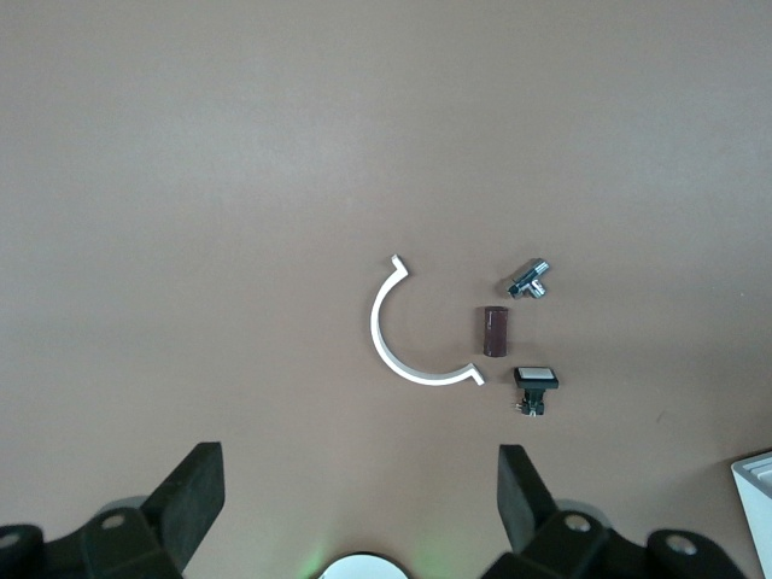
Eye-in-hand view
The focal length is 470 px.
Question: left or right for the dark cylinder
Answer: right

Question: Would the gripper still be short of the dark cylinder after advancing 20 centimetres in the direction it points?
Answer: yes

